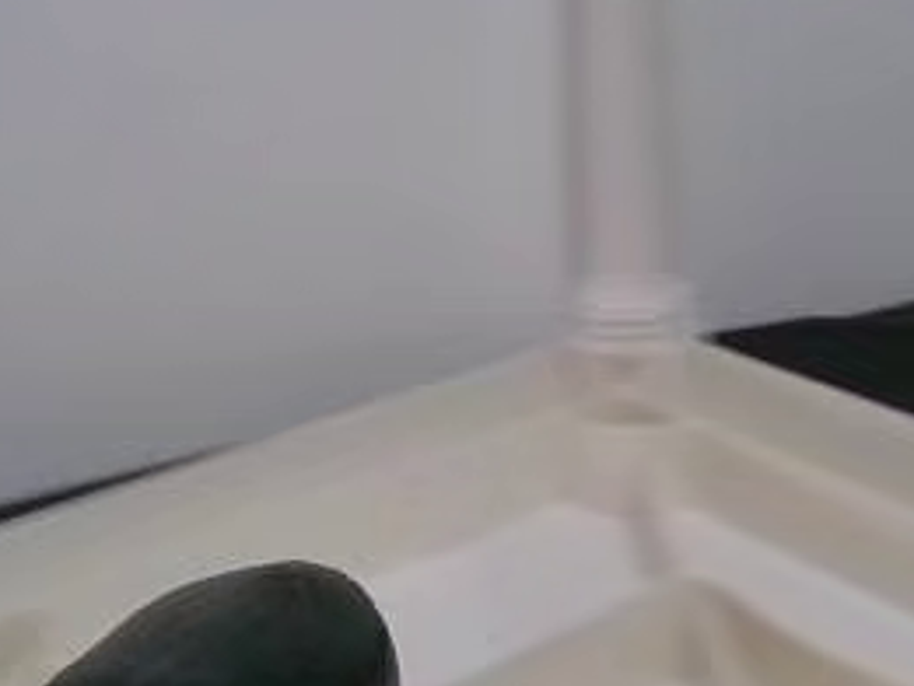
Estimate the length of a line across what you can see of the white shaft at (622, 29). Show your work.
Actual size ≈ 3.4 cm
Endpoints: (566, 32), (668, 28)
Apparent size = sqrt((668 - 566)^2 + (32 - 28)^2) = 102 px
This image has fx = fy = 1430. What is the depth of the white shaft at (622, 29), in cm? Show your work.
Depth = focal length * actual size / apparent size = 1430 * 3.4 / 102 = 47.7 cm
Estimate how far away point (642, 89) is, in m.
0.473
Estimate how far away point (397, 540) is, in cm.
41.9
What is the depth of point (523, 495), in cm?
43.8
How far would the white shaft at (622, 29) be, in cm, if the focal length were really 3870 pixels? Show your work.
Depth = focal length * actual size / apparent size = 3870 * 3.4 / 102 = 129.0 cm
